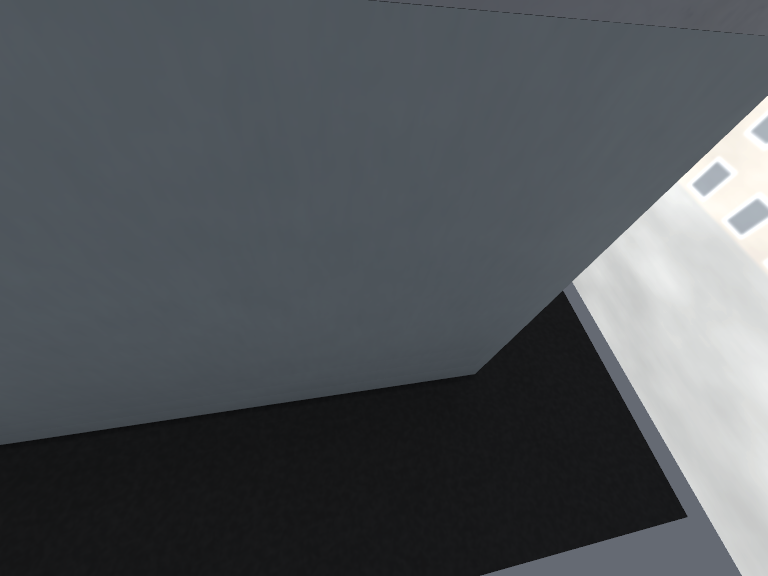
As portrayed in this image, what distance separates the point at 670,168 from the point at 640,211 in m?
0.22

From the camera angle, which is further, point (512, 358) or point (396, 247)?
point (512, 358)

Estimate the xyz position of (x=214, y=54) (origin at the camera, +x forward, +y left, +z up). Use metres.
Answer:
(0.650, 0.331, 0.456)

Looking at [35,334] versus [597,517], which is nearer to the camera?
[35,334]

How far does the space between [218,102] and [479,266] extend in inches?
44.77

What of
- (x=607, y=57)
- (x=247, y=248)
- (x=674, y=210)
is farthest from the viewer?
(x=674, y=210)

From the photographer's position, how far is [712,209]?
2491 mm

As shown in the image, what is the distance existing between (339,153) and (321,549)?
2.50 meters

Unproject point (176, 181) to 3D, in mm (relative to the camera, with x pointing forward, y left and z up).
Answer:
(865, 538, 276)

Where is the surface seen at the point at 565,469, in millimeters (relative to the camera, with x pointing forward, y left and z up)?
(2682, -1461, -1461)

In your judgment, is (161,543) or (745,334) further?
(745,334)

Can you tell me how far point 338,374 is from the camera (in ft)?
7.73

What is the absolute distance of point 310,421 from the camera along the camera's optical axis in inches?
104.03

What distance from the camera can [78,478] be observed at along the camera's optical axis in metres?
2.27

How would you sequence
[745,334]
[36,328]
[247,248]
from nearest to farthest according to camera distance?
1. [247,248]
2. [36,328]
3. [745,334]

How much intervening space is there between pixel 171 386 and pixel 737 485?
403.6 centimetres

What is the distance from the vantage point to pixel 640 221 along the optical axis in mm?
3040

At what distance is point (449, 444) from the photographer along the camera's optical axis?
105.38 inches

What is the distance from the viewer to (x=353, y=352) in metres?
2.06

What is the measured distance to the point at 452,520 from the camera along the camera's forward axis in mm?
2398

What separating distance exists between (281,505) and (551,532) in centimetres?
195.9

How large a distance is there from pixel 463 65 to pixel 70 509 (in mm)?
3277

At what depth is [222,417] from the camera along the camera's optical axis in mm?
2580
